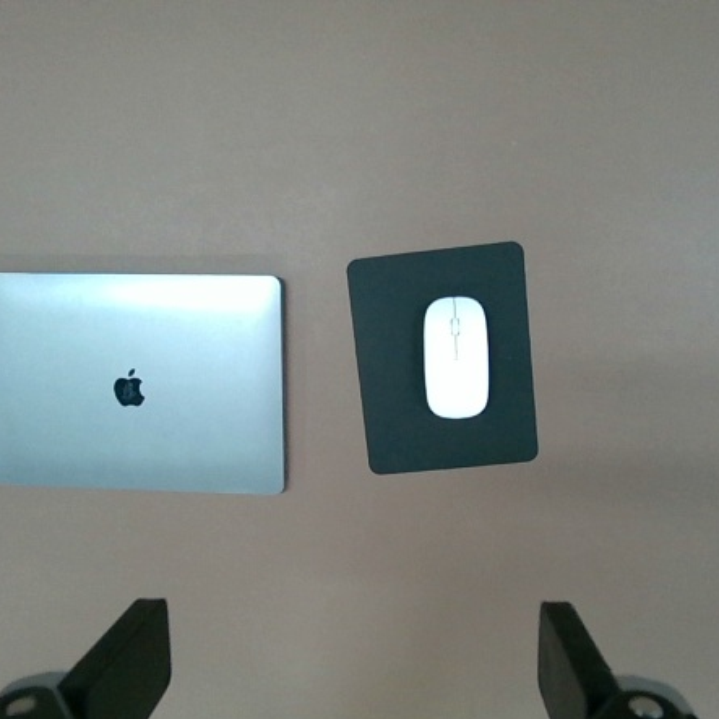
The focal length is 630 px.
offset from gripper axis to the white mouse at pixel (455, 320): right: 6.6 cm; up: 9.5 cm
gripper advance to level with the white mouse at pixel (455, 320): 41.8 cm
